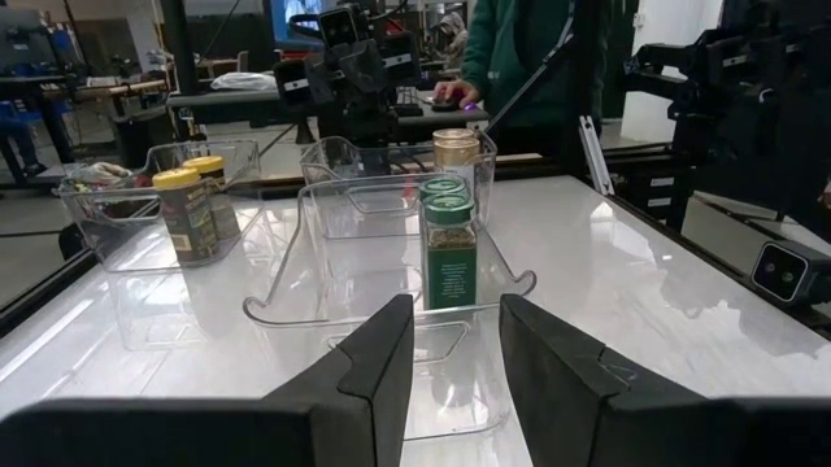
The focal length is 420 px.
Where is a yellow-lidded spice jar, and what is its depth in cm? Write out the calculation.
Pixel: (183, 193)
Endpoints: (174, 169), (202, 261)
Apparent span = sqrt((202 - 174)**2 + (261 - 169)**2) = 96 px
True span ~ 11.5 cm
Distance from the camera = focal length * true span / apparent span = 420 * 11.5 / 96 = 50.3 cm
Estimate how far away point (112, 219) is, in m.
0.490
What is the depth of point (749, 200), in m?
2.971
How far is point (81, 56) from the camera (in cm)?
403.2
